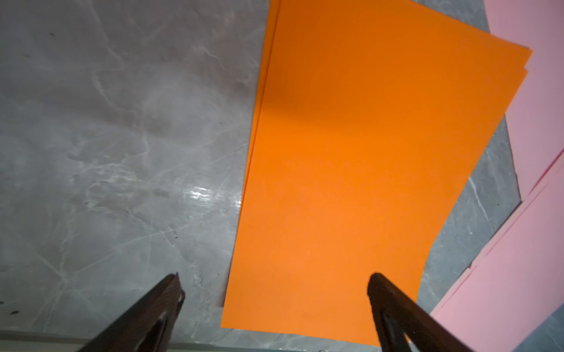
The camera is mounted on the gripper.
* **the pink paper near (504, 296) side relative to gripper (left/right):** right
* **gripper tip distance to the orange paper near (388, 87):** 159 mm
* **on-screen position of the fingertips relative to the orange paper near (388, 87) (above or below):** below
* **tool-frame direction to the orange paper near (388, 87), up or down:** up
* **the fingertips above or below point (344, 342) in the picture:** above
